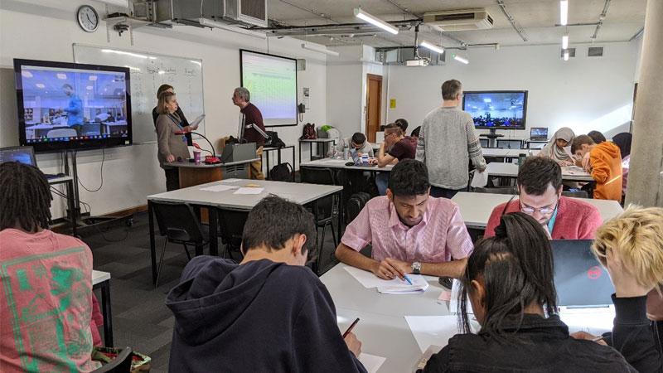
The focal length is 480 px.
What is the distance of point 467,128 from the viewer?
13.7 feet

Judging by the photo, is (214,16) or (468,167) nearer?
(468,167)

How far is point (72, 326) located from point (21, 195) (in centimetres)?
50

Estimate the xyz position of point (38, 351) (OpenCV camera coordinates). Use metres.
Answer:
(-0.93, 0.52, 1.51)

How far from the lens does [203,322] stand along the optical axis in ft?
3.77

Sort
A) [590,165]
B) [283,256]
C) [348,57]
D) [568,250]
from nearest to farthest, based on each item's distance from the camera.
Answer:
[283,256] → [568,250] → [590,165] → [348,57]

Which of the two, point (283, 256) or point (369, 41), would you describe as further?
point (369, 41)

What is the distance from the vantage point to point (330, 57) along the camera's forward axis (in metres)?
11.9

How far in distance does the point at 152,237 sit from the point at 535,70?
36.2ft

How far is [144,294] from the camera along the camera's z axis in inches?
154

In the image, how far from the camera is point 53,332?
5.07ft

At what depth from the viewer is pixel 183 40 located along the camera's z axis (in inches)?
288

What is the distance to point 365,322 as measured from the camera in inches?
69.9

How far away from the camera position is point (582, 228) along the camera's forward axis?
2268mm

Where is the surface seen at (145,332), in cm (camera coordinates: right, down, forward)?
(-128, 101, 327)

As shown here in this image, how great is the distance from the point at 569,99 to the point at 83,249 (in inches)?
493

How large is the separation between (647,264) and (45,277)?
180 centimetres

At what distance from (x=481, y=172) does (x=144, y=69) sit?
4713 millimetres

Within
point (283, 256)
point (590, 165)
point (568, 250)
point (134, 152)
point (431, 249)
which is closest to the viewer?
point (283, 256)

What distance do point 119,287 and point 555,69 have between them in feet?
37.9

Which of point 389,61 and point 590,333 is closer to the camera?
point 590,333

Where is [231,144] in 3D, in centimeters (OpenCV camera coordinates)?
(-125, -52, 595)

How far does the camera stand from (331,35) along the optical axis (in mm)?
9898
